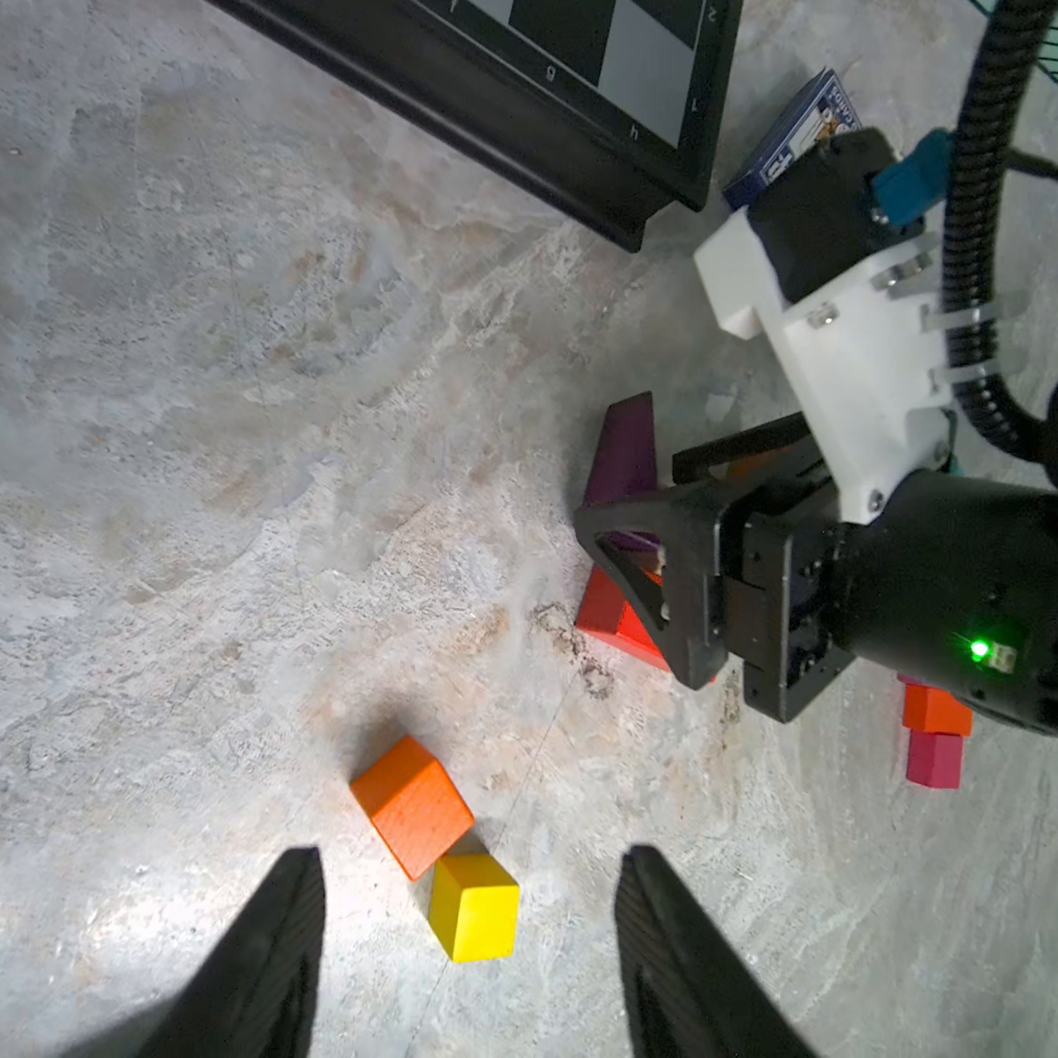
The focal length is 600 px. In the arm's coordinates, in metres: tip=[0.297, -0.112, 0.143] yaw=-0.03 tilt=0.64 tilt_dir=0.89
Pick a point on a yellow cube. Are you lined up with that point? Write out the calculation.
Yellow cube: at (472, 906)
Where the gripper would land if it went straight down: (313, 695)
Offset right in the image: about 0.053 m
Offset up in the image: about -0.072 m
Image right, in the arm's axes = (cos(yaw), sin(yaw)) = (cos(-0.03), sin(-0.03)) = (1.000, -0.030)
Image up, in the arm's axes = (-sin(yaw), cos(yaw)) = (0.030, 1.000)
Move = offset right * image right + offset up * image up = 0.053 * (1.000, -0.030) + (-0.072) * (0.030, 1.000) = (0.051, -0.074) m
Goal = tip + move = (0.297, -0.112) + (0.051, -0.074) = (0.348, -0.186) m
Distance to move = sqrt(0.051^2 + (-0.074)^2) = 0.090 m
Lined up (within 0.02 m)? 0.090 >= 0.02, so no
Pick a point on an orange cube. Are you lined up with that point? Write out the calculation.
Orange cube: at (411, 807)
Where the gripper would land if it went straight down: (313, 695)
Offset right in the image: about 0.028 m
Offset up in the image: about -0.033 m
Image right, in the arm's axes = (cos(yaw), sin(yaw)) = (cos(-0.03), sin(-0.03)) = (1.000, -0.030)
Image up, in the arm's axes = (-sin(yaw), cos(yaw)) = (0.030, 1.000)
Move = offset right * image right + offset up * image up = 0.028 * (1.000, -0.030) + (-0.033) * (0.030, 1.000) = (0.027, -0.034) m
Goal = tip + move = (0.297, -0.112) + (0.027, -0.034) = (0.324, -0.146) m
Distance to move = sqrt(0.027^2 + (-0.034)^2) = 0.043 m
Lined up (within 0.02 m)? 0.043 >= 0.02, so no
